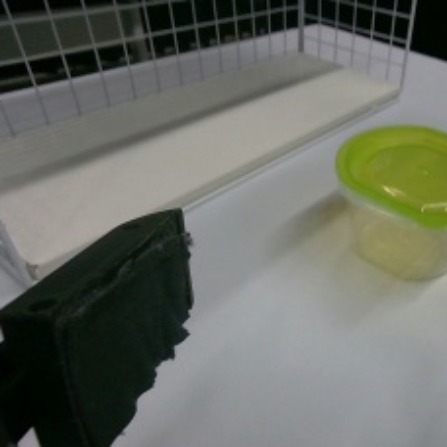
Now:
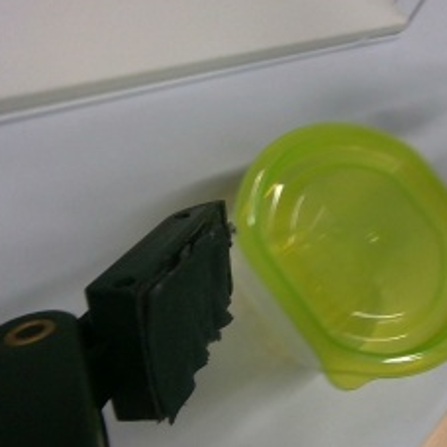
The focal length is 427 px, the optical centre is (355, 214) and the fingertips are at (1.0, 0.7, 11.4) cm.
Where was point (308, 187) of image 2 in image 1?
[374, 160]
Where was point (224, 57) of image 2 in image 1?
[293, 141]
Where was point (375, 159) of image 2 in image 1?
[406, 140]
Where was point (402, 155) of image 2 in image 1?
[421, 132]
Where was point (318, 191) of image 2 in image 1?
[380, 163]
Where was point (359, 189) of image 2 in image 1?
[406, 154]
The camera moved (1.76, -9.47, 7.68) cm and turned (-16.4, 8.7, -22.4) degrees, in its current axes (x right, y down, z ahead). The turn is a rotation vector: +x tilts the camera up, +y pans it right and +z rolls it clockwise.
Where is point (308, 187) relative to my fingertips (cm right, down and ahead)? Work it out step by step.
In image 1: (374, 160)
Lens distortion: small
Without the rotation = (374, 160) rotated by (16.4, -8.7, 22.4) degrees = (355, 30)
Parallax in y = 30 - 187 = -157 px
Pixels from centre = 30 - 214 = -184 px
Depth = (focal length × move down - pixels from centre × move ahead) / parallax = (427 × (-9.47) - (-184) × 7.68) / (-157) = (-4043.69 - (-1413.12)) / (-157) = -2630.57 / (-157) = 16.8 cm
Right of the camera = (x - centre x) × depth / focal length = (308 - 355) × 16.8 / 427 = -1.8 cm
Down from the camera = (y - centre y) × depth / focal length = (187 - 214) × 16.8 / 427 = -1.1 cm
Offset = (right, down, depth) - fingertips = (-1.8, -1.1, 16.8) - (1.0, 0.7, 11.4) = (-2.8, -1.8, 5.4) cm
Between the fingers? no
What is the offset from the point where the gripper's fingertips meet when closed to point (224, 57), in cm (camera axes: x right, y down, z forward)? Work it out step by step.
In image 1: (293, 141)
Lens distortion: small
Without the rotation = (293, 141) rotated by (16.4, -8.7, 22.4) degrees = (279, -32)
Parallax in y = -32 - 57 = -89 px
Pixels from centre = -32 - 214 = -246 px
Depth = (focal length × move down - pixels from centre × move ahead) / parallax = (427 × (-9.47) - (-246) × 7.68) / (-89) = (-4043.69 - (-1889.28)) / (-89) = -2154.41 / (-89) = 24.2 cm
Right of the camera = (x - centre x) × depth / focal length = (224 - 355) × 24.2 / 427 = -7.4 cm
Down from the camera = (y - centre y) × depth / focal length = (57 - 214) × 24.2 / 427 = -8.9 cm
Offset = (right, down, depth) - fingertips = (-7.4, -8.9, 24.2) - (1.0, 0.7, 11.4) = (-8.4, -9.6, 12.8) cm
Between the fingers? no
